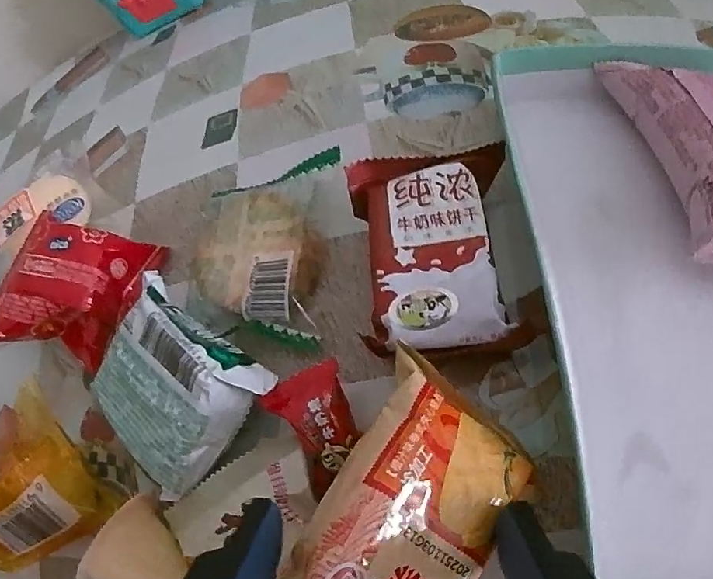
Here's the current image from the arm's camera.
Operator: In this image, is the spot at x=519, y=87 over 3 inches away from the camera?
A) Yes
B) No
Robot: A) Yes
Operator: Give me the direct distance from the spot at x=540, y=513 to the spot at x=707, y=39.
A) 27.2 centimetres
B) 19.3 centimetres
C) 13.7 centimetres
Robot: A) 27.2 centimetres
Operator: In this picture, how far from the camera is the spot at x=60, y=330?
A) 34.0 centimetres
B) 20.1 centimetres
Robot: B) 20.1 centimetres
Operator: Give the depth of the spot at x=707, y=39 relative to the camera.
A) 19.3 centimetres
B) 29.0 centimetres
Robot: A) 19.3 centimetres
